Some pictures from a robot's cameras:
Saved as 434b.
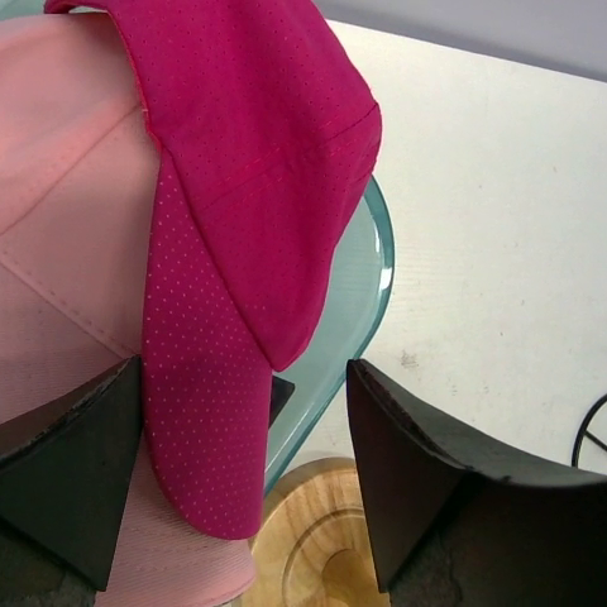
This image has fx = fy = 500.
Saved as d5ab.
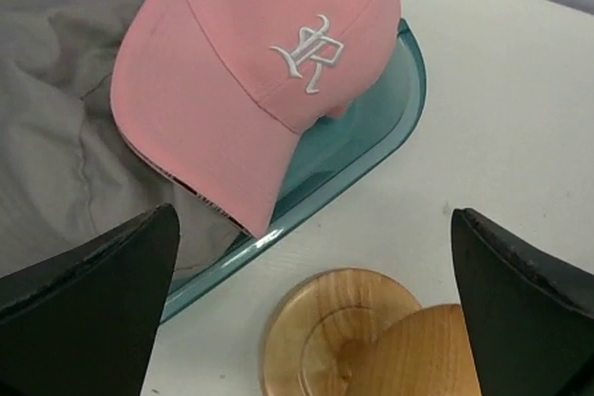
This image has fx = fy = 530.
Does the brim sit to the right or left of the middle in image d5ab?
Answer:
left
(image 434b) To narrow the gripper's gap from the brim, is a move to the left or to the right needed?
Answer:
left
